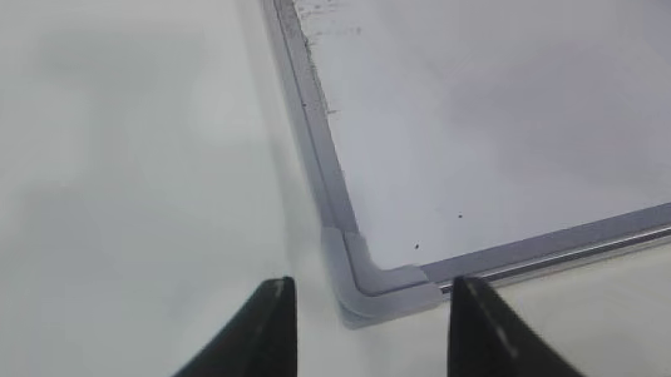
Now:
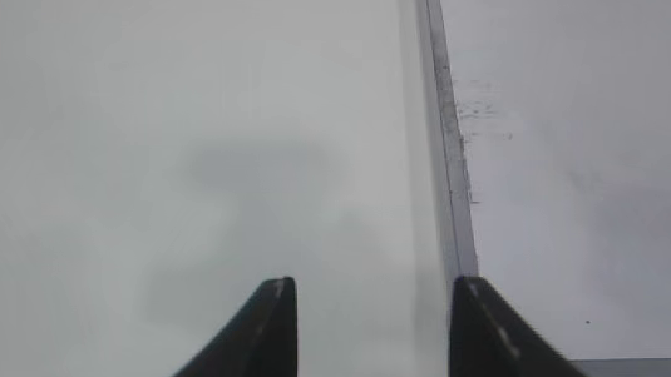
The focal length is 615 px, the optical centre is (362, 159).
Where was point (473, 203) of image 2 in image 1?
[330, 113]
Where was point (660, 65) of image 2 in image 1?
out of view
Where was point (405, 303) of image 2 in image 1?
[274, 238]
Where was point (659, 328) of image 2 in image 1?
[527, 208]
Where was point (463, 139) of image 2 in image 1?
[308, 42]
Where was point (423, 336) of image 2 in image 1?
[298, 269]
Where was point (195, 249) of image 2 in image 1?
[15, 228]
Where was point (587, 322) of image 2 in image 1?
[460, 217]
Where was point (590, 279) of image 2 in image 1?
[457, 172]
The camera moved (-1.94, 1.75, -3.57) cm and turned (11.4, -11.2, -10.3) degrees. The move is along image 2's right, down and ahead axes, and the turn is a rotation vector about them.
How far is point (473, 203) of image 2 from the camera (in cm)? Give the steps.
Match in image 1: (330, 113)
Lens distortion: small
With the camera's turn undone = (330, 113) rotated by (-11.4, 11.2, 10.3) degrees = (448, 242)
Parallax in y = 242 − 203 = 39 px
Pixels from centre = 242 − 159 = 83 px
Depth = (focal length × move down − pixels from centre × move ahead) / parallax = (615 × 1.75 − 83 × (-3.57)) / 39 = (1076.25 − (-296.31)) / 39 = 1372.56 / 39 = 35.2 cm
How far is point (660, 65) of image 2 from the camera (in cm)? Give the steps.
Match in image 1: out of view, so can't triangulate
Depth by eye ≈ 43.0 cm
